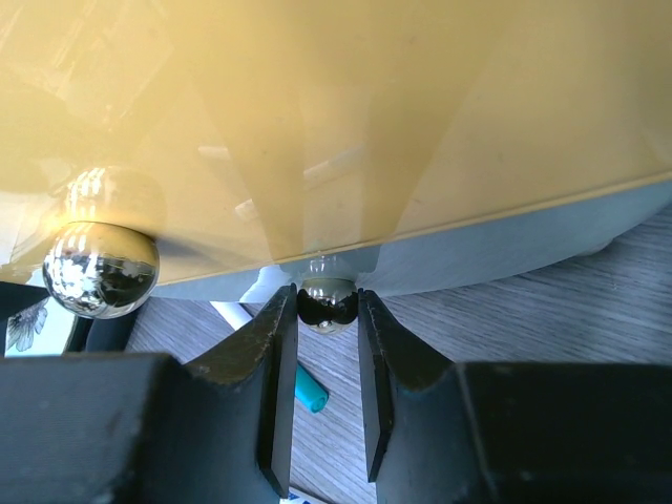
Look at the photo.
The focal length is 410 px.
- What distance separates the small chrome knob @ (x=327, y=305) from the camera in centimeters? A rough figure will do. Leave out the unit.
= 14
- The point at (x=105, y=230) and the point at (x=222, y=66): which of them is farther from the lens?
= point at (x=105, y=230)
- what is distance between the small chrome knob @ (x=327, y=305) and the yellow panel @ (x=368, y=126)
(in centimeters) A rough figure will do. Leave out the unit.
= 7
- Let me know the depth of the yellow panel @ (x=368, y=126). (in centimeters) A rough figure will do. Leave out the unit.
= 8
